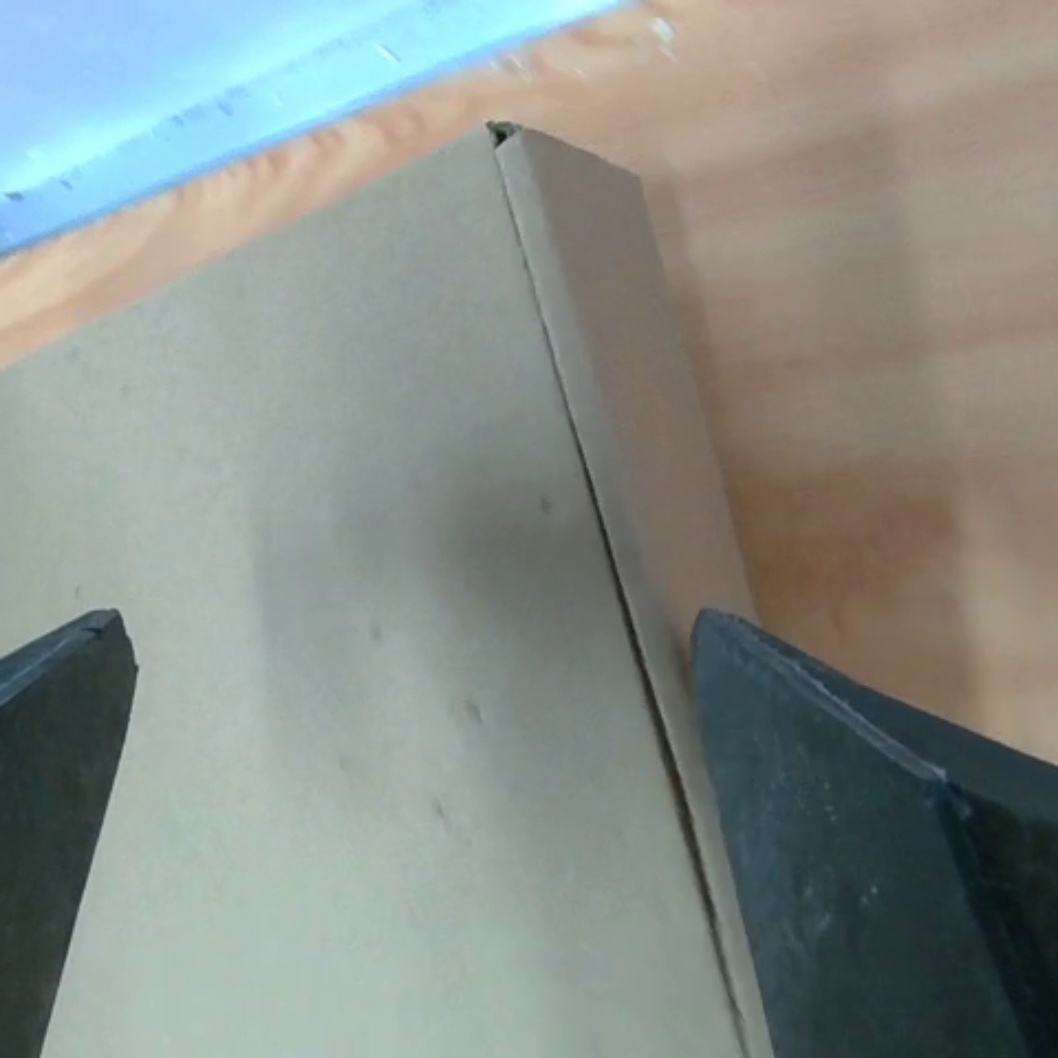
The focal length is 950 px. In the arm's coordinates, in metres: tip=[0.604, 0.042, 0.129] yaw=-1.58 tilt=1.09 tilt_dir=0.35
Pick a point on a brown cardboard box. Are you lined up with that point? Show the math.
Brown cardboard box: pixel (351, 461)
Where the gripper would land if it went straight down: (453, 635)
Offset right in the image: about -0.018 m
Offset up in the image: about 0.033 m
Image right, in the arm's axes = (cos(yaw), sin(yaw)) = (cos(-1.58), sin(-1.58)) = (-0.009, -1.000)
Image up, in the arm's axes = (-sin(yaw), cos(yaw)) = (1.000, -0.009)
Move = offset right * image right + offset up * image up = -0.018 * (-0.009, -1.000) + 0.033 * (1.000, -0.009) = (0.033, 0.018) m
Target = tip + move = (0.604, 0.042) + (0.033, 0.018) = (0.637, 0.060) m
Distance to move = sqrt(0.033^2 + 0.018^2) = 0.038 m
Lined up (within 0.02 m)? 0.038 >= 0.02, so no
